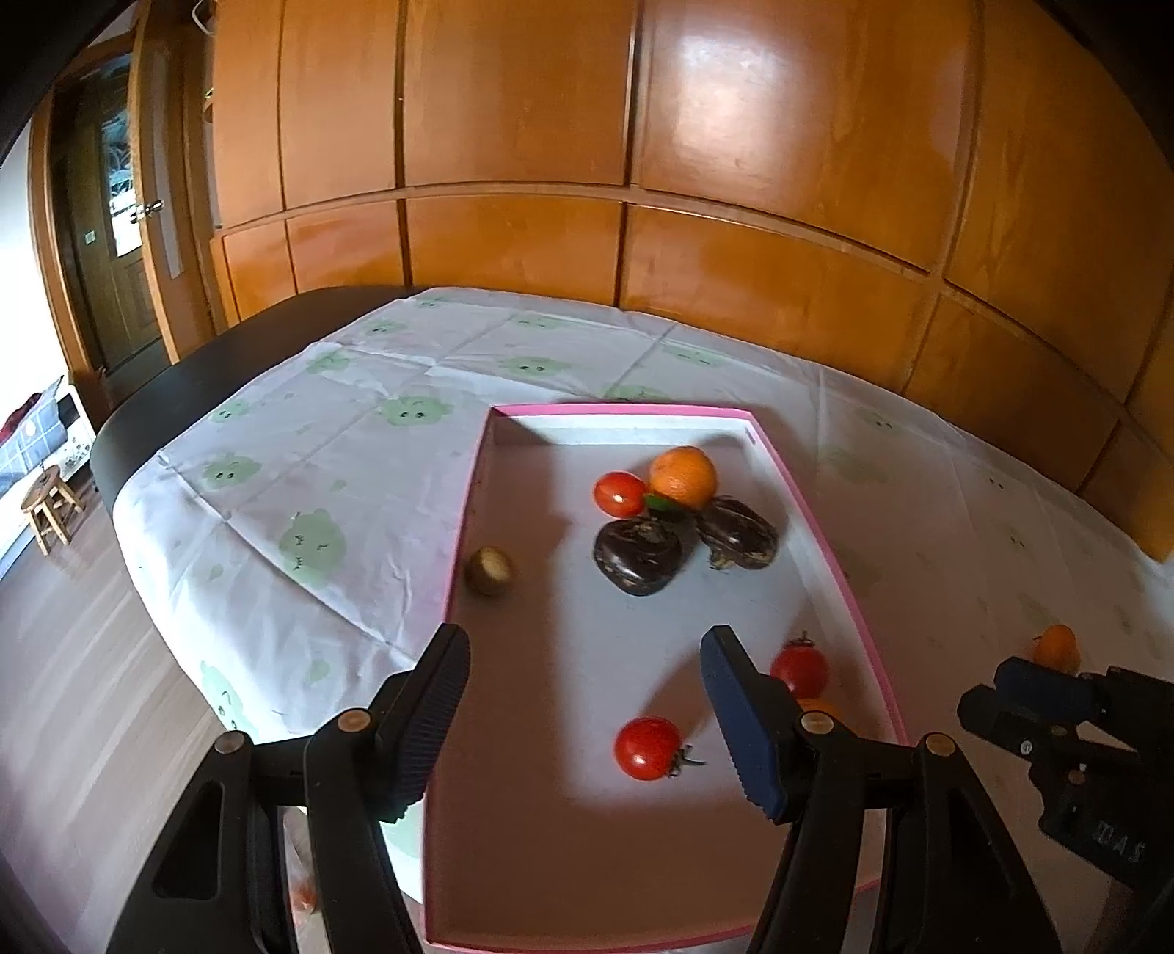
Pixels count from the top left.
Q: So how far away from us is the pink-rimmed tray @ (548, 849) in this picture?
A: 132 mm.
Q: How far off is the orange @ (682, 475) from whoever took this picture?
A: 243 mm.
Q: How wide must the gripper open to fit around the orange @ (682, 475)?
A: 39 mm.
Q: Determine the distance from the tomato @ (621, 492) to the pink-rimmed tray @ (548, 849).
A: 182 mm.
